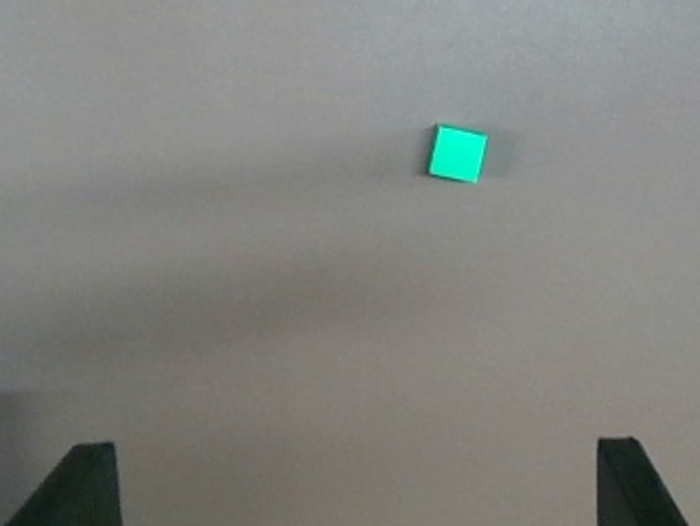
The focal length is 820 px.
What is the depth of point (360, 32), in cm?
61.4
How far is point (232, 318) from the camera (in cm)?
64.1
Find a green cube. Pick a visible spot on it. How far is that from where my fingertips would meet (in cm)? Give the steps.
Where the fingertips would meet: at (359, 453), depth ≈ 16.4 cm
Green cube: at (459, 154), depth ≈ 59.7 cm
Forward = object depth − fingertip depth = 59.7 − 16.4 = 43.3 cm
Right of the fingertips ≈ 4.5 cm
Down from the fingertips ≈ -6.1 cm
Straight-line distance = √(forward² + right² + down²) = √(43.3² + 4.5² + (-6.1)²) = 44.0 cm
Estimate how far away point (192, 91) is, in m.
0.62
